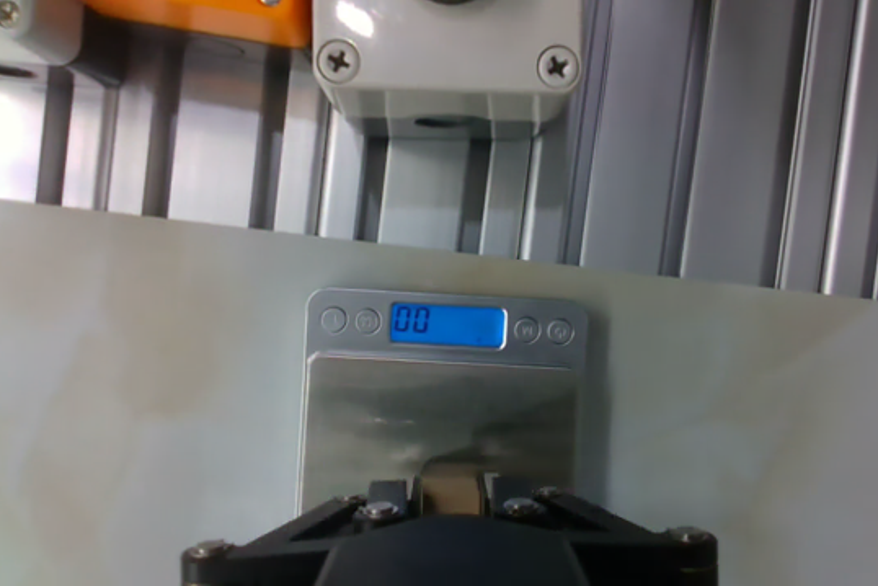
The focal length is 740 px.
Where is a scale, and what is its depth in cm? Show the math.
Position in the image: (446, 372)
Opposite edges: (303, 398), (577, 410)
Size in pixels = √((577 - 303)² + (410 - 398)²) = 274 px
Real size ≈ 10.0 cm
Depth = focal length · real size / size in pixels = 740 · 10.0 / 274 = 27.0 cm
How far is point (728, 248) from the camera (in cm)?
28.6
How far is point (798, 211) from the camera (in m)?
0.286
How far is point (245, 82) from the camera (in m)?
0.276
